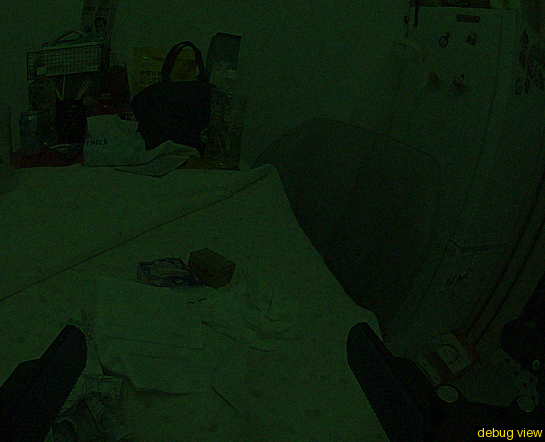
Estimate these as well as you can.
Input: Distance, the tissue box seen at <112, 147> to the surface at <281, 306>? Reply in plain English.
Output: I get 0.522 m.
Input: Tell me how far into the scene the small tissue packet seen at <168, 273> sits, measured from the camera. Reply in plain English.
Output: About 0.333 m.
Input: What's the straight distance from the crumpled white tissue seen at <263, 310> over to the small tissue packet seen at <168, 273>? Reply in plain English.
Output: I'd say 0.110 m.
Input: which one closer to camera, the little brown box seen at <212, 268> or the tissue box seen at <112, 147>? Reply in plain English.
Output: It looks like the little brown box is nearer.
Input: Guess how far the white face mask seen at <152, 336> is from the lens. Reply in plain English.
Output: The camera is 0.234 m from the white face mask seen at <152, 336>.
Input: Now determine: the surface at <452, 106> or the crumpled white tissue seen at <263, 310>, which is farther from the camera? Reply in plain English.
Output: The surface at <452, 106> is further.
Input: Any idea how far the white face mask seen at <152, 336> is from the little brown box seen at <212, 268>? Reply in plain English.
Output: ~0.126 m
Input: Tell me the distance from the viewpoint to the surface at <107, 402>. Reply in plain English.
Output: Approximately 0.175 m.
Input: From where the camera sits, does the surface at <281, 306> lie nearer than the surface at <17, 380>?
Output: No
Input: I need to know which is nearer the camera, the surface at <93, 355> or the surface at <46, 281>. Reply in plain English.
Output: Looks like the surface at <93, 355>.
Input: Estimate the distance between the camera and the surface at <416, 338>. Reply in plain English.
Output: It's about 1.059 m away.
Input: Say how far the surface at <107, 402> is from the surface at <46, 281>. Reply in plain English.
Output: They're about 0.199 m apart.
